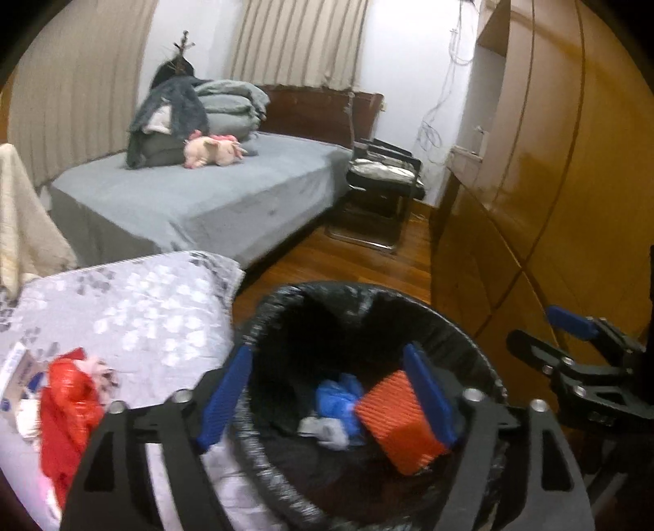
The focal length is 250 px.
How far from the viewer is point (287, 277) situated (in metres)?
1.197

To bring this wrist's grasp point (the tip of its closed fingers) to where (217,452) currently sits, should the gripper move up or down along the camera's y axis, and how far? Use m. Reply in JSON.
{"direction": "down", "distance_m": 0.118}

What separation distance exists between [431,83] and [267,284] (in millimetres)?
2188

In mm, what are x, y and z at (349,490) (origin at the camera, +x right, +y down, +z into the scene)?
(23, 212, 182)

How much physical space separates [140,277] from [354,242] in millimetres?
1382

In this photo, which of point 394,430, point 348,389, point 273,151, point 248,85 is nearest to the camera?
point 394,430

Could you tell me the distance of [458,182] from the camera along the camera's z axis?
139.2cm

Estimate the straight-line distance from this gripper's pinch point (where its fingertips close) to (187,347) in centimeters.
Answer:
20.0

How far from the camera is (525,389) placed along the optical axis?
30.1cm

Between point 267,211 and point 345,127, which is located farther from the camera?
point 345,127

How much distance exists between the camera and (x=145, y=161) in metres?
1.046

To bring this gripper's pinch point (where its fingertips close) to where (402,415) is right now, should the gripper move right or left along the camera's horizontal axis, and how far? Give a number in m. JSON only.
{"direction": "right", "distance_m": 0.107}

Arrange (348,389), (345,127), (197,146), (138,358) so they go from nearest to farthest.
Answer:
(138,358) → (348,389) → (197,146) → (345,127)

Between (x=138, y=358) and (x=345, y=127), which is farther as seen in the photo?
(x=345, y=127)

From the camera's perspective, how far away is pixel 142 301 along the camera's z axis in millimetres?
283

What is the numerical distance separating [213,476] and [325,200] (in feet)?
5.078

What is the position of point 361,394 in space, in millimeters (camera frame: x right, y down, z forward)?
(54, 181, 360)

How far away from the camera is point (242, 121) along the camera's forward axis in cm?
112.0

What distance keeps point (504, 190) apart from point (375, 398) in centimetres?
74.1

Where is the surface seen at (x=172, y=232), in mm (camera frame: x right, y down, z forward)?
(-408, -122, 567)

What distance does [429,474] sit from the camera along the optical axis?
9.43 inches

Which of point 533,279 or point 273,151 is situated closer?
point 533,279

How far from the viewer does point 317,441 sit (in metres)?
0.311

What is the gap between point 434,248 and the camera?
5.312ft

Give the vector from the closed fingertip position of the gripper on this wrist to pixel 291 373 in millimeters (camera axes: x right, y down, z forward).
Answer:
(-48, 96, 195)

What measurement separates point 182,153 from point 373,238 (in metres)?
1.296

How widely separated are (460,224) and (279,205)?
870mm
